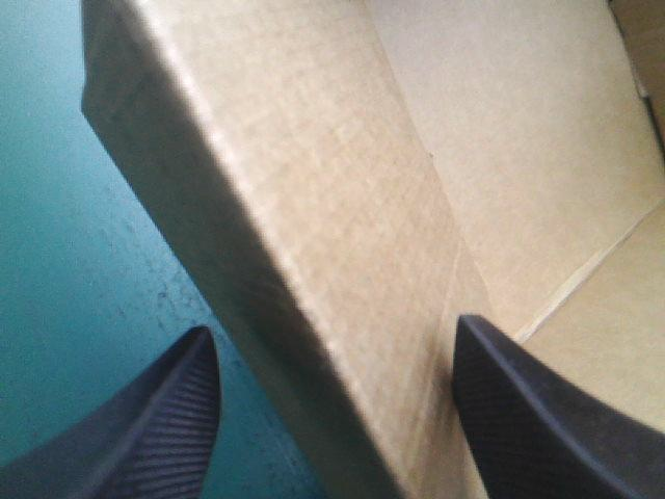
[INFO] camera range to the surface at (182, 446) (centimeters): 9.5
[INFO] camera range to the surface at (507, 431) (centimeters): 8.9
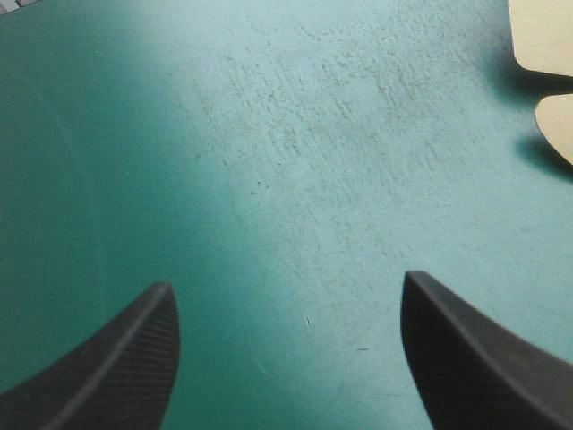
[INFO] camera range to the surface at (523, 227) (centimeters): 40.5
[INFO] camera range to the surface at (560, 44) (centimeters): 45.5
